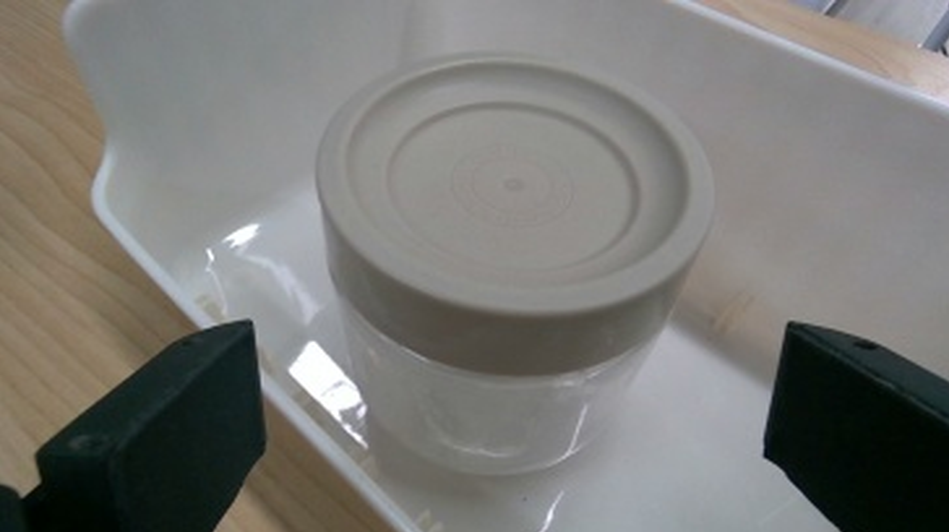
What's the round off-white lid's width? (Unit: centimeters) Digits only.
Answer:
7.1
